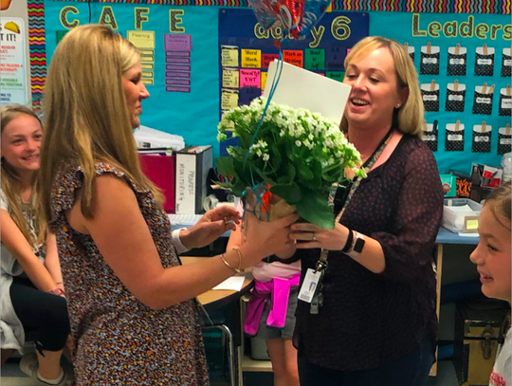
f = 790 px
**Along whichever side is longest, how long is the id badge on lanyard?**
1.6 feet

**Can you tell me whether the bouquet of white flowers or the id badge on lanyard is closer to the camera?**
The bouquet of white flowers

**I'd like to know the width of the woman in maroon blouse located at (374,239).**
1.2 feet

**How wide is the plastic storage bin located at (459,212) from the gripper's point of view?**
0.5 feet

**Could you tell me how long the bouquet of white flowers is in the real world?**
1.1 feet

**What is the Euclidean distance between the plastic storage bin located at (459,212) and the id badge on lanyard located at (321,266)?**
4.2 feet

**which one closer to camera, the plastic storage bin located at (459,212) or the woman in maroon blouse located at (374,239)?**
The woman in maroon blouse

